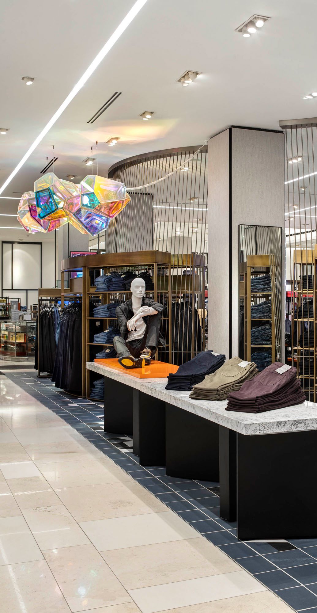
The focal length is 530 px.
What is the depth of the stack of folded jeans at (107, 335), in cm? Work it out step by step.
Edge pixels: (94, 334), (118, 334)
Real size ≈ 34.2 cm
Size in pixels = 118 - 94 = 24 px
Distance from the camera = focal length · real size / size in pixels = 530 · 34.2 / 24 = 755.2 cm
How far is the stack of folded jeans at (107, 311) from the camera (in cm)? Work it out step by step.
Edge pixels: (93, 311), (115, 310)
Real size ≈ 32.7 cm
Size in pixels = √((115 - 93)² + (311 - 310)²) = 22 px
Distance from the camera = focal length · real size / size in pixels = 530 · 32.7 / 22 = 787.8 cm
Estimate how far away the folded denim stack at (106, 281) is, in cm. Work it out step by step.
Edge pixels: (94, 281), (123, 281)
Real size ≈ 41.6 cm
Size in pixels = 123 - 94 = 29 px
Distance from the camera = focal length · real size / size in pixels = 530 · 41.6 / 29 = 760.3 cm
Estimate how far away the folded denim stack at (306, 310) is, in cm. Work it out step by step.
Edge pixels: (306, 301), (306, 318)
Real size ≈ 28.0 cm
Size in pixels = 318 - 301 = 17 px
Distance from the camera = focal length · real size / size in pixels = 530 · 28.0 / 17 = 872.9 cm
